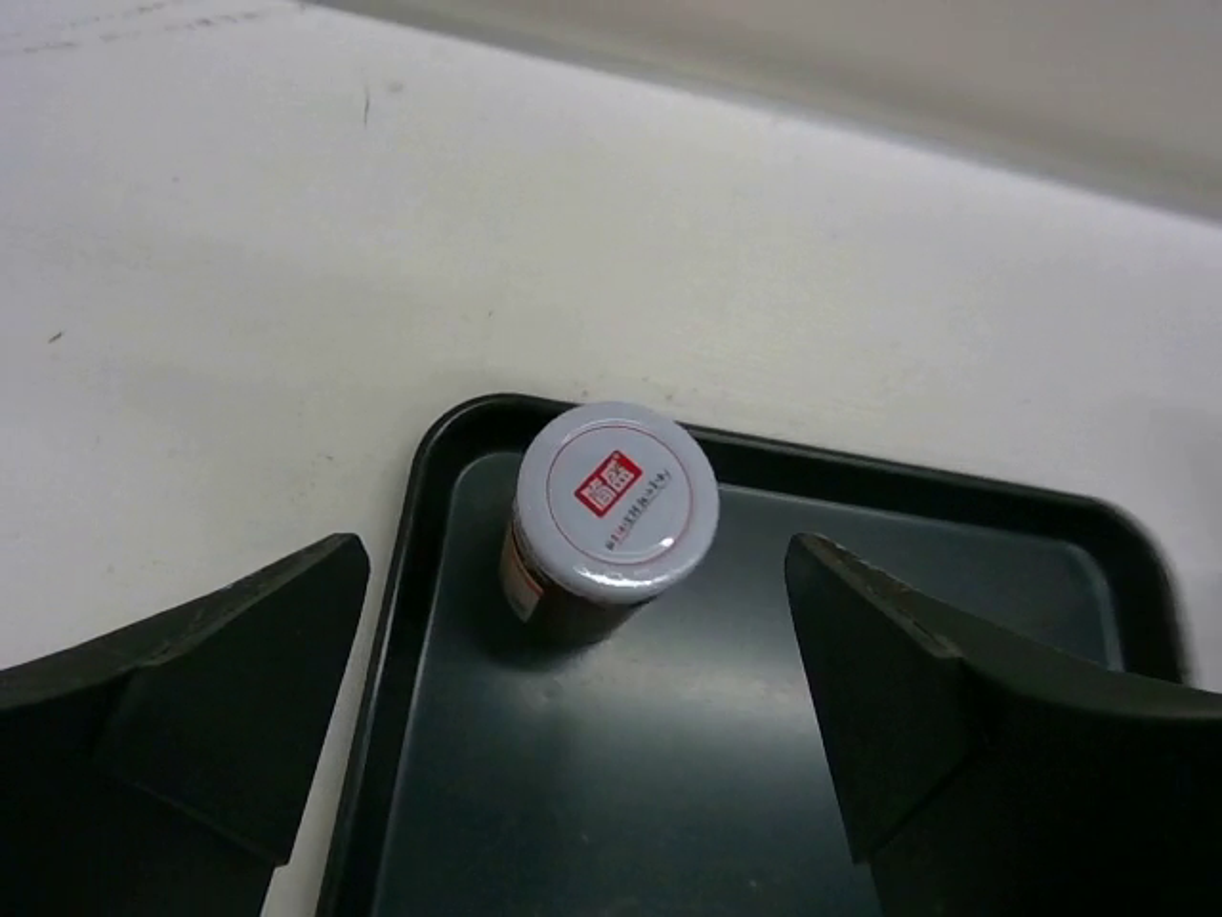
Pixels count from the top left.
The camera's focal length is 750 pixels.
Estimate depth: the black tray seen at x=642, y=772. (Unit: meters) 0.284
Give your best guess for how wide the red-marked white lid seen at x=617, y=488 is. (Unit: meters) 0.059
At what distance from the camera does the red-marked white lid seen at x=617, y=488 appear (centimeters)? 22.1
